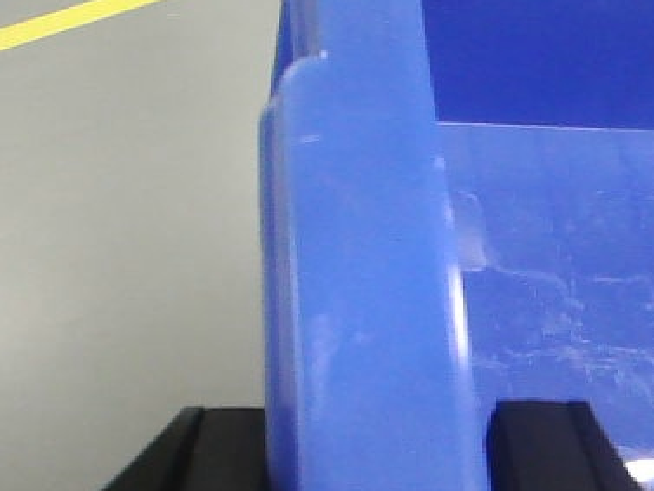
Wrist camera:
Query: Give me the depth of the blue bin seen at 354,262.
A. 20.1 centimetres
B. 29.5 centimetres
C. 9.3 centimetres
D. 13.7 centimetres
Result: C. 9.3 centimetres
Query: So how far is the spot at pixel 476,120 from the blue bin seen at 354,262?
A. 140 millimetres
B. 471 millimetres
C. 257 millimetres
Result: C. 257 millimetres
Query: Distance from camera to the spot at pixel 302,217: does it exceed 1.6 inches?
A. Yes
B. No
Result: A. Yes
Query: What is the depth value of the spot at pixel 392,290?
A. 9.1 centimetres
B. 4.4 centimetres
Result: A. 9.1 centimetres
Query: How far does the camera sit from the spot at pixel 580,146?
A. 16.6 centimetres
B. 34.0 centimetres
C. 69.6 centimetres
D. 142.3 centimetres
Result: B. 34.0 centimetres
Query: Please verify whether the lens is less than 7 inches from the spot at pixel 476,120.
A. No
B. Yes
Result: A. No
